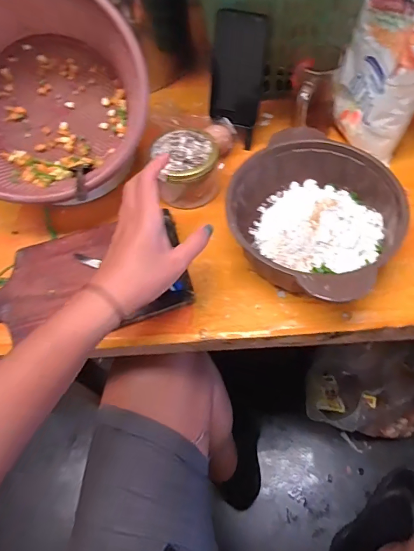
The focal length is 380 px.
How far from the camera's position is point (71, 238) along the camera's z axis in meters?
0.541

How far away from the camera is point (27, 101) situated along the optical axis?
573 millimetres

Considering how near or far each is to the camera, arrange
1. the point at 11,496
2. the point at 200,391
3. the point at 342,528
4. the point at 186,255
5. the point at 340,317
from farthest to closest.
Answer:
the point at 11,496 → the point at 342,528 → the point at 200,391 → the point at 340,317 → the point at 186,255

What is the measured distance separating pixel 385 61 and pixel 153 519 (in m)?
0.688

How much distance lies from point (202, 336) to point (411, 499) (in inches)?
26.43

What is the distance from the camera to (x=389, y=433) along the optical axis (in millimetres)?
889

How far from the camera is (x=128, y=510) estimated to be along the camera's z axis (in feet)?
1.762

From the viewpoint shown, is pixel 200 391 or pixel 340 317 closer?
pixel 340 317

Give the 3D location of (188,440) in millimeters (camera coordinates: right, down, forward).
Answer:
(-23, 226, 572)

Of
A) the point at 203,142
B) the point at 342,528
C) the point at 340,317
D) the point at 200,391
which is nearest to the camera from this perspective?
the point at 340,317

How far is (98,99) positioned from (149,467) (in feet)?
1.728

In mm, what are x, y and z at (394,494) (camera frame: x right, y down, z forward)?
(397, 457, 835)

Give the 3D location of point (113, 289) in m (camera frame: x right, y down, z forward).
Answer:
(-0.082, 0.010, 0.357)

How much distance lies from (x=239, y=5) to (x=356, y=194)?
0.983 feet

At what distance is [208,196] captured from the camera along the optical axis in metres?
0.557

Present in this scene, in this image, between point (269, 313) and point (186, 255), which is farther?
point (269, 313)

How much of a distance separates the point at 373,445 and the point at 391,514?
0.142m

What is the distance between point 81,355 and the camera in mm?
359

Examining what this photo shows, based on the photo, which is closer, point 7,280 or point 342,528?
point 7,280

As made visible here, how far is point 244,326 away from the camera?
454mm

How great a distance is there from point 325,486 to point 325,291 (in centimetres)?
72.8

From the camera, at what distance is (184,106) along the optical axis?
621 millimetres

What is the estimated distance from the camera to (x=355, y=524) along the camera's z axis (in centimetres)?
86.6
